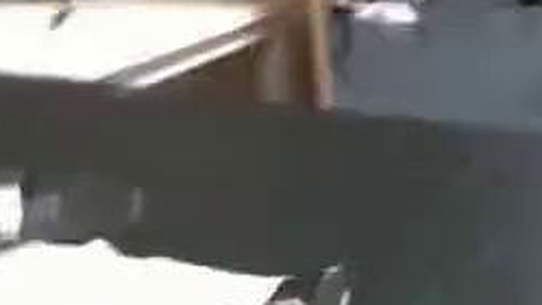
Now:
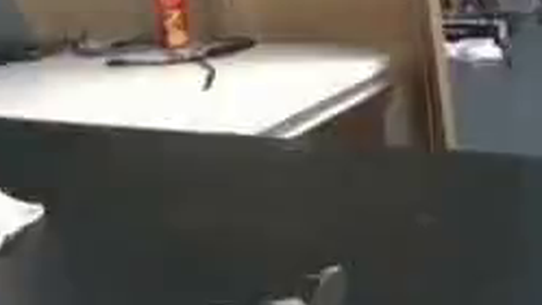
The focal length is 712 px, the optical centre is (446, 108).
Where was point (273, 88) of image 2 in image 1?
[129, 32]
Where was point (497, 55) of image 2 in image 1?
[412, 19]
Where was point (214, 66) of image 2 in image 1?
[75, 5]
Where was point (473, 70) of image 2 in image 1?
[385, 33]
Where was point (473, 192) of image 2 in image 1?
[302, 149]
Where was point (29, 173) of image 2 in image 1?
out of view
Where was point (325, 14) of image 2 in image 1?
out of view
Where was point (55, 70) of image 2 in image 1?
out of view
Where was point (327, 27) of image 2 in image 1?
out of view
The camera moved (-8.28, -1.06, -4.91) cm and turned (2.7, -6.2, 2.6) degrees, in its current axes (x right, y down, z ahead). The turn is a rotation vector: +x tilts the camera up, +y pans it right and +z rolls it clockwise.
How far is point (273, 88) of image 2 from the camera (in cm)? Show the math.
Match in image 1: (129, 32)
Lens distortion: small
With the camera's turn undone = (129, 32) rotated by (-2.7, 6.2, -2.6) degrees = (216, 80)
Shift in x = 216 - 273 = -57 px
Pixels from centre = 216 - 446 = -230 px
Depth = (focal length · move right - pixels from centre · move ahead) / shift = (712 · (-8.28) - (-230) · (-4.91)) / (-57) = (-5895.36 - 1129.3) / (-57) = -7024.66 / (-57) = 123.2 cm
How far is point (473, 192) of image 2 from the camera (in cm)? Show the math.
Match in image 1: (302, 149)
Lens distortion: small
With the camera's turn undone = (302, 149) rotated by (-2.7, 6.2, -2.6) degrees = (383, 187)
Shift in x = 383 - 473 = -90 px
Pixels from centre = 383 - 446 = -63 px
Depth = (focal length · move right - pixels from centre · move ahead) / shift = (712 · (-8.28) - (-63) · (-4.91)) / (-90) = (-5895.36 - 309.33) / (-90) = -6204.69 / (-90) = 68.9 cm
